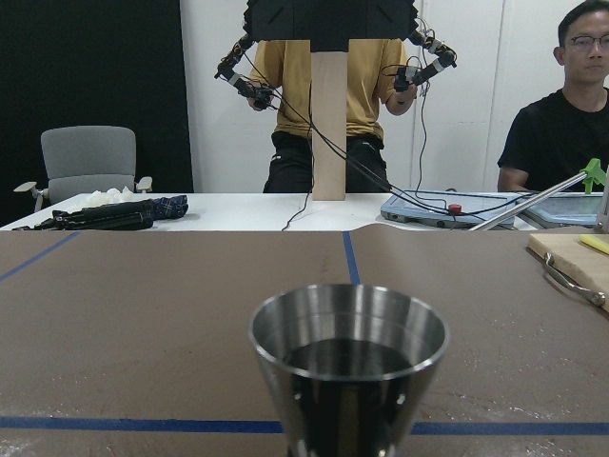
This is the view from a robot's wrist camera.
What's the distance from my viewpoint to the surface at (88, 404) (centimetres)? 30.1 centimeters
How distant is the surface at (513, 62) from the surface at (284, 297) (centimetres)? 261.7 centimeters
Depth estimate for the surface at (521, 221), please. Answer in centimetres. 104.0 centimeters
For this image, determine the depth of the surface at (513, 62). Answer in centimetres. 235.0 centimeters
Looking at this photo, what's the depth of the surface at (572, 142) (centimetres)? 150.1 centimeters
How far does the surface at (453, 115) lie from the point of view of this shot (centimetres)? 244.0 centimeters
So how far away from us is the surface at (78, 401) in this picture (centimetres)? 30.4 centimeters
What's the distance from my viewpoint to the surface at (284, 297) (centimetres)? 17.0 centimeters
